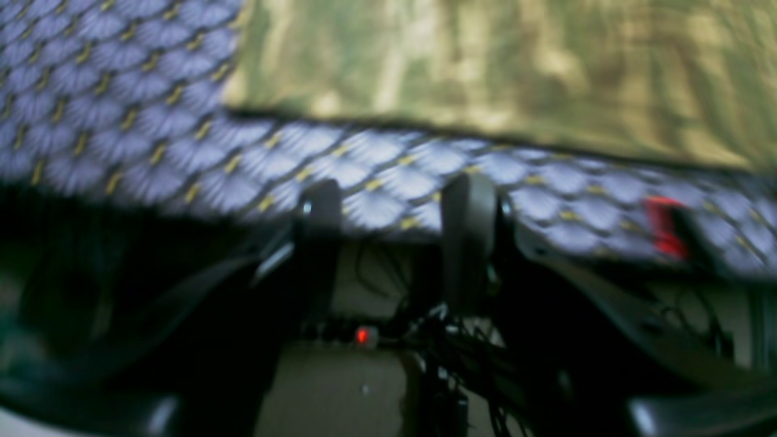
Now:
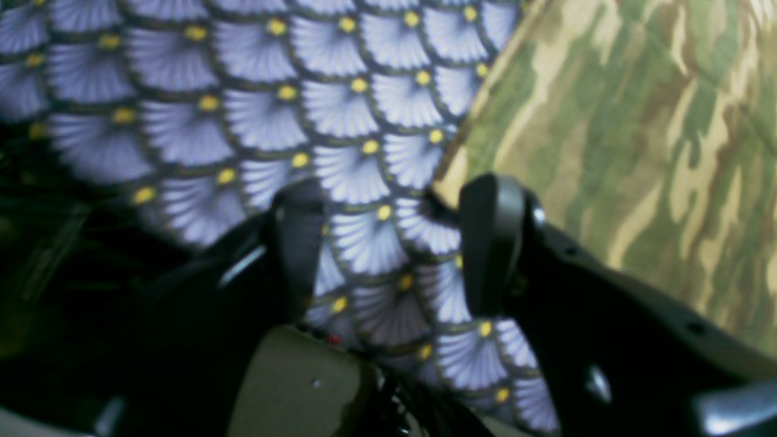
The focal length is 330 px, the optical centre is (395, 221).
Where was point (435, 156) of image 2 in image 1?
[225, 88]
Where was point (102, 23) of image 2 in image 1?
out of view
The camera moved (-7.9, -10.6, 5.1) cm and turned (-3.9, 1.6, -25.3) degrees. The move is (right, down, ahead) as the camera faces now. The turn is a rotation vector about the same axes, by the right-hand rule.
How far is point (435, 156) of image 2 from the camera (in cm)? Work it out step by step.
Match in image 1: (225, 88)
Lens distortion: small
With the camera's turn undone = (225, 88) rotated by (3.9, -1.6, 25.3) degrees = (289, -6)
Parallax in y = -6 - 156 = -162 px
Pixels from centre = -6 - 221 = -227 px
Depth = (focal length * move down - pixels from centre * move ahead) / parallax = (330 * (-10.6) - (-227) * 5.1) / (-162) = (-3498 - (-1157.7)) / (-162) = -2340.3 / (-162) = 14.4 cm
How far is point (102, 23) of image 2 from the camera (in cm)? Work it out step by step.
Match in image 1: out of view, so can't triangulate
Estimated depth: about 11.9 cm
